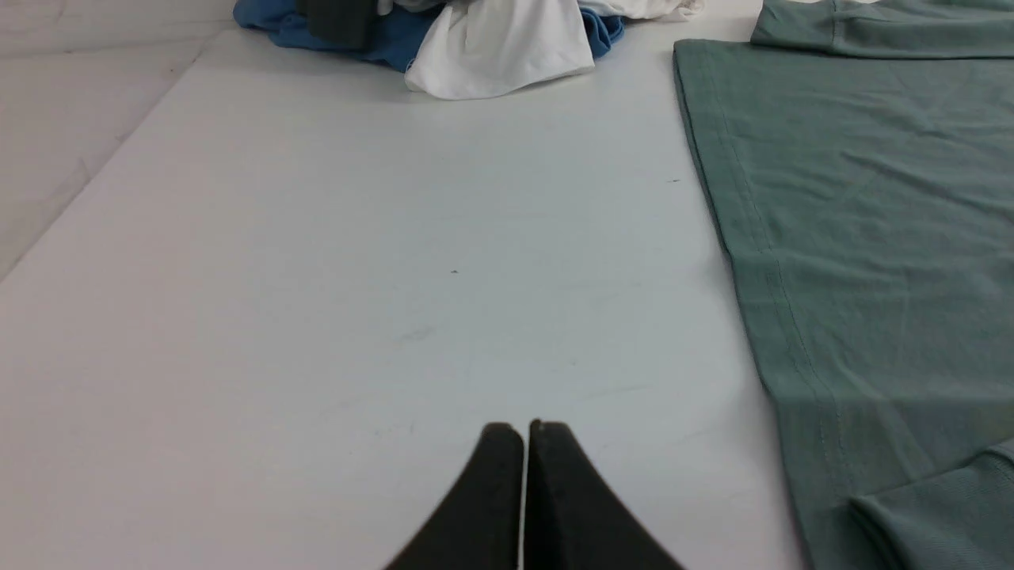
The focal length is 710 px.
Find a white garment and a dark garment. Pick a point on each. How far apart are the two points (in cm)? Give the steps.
White garment: at (501, 44), depth ≈ 54.5 cm
Dark garment: at (853, 149), depth ≈ 42.1 cm
Difference in the image plane ≈ 23.2 cm
Depth difference = 54.5 - 42.1 = 12.4 cm
Distance = √(difference in the image plane² + depth difference²) = √(23.2² + 12.4²) = 26.3 cm
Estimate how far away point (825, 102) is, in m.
0.469
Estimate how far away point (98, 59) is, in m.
0.727
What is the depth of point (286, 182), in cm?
47.0
